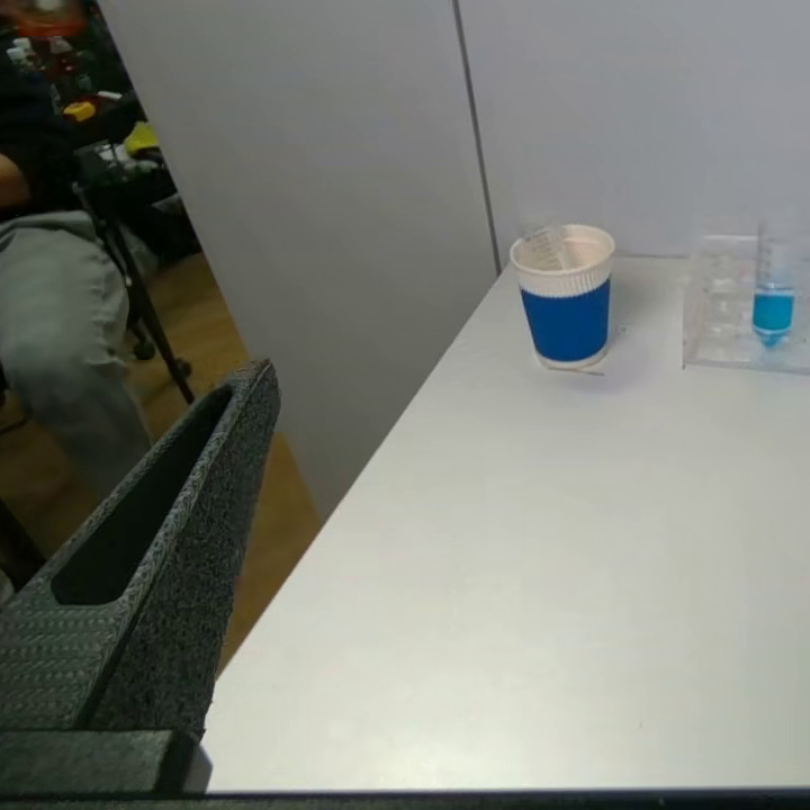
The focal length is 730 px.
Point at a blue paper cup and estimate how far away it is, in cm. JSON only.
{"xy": [564, 285], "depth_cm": 53.6}
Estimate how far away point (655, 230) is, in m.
0.711
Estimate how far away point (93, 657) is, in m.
0.068
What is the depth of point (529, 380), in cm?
60.4
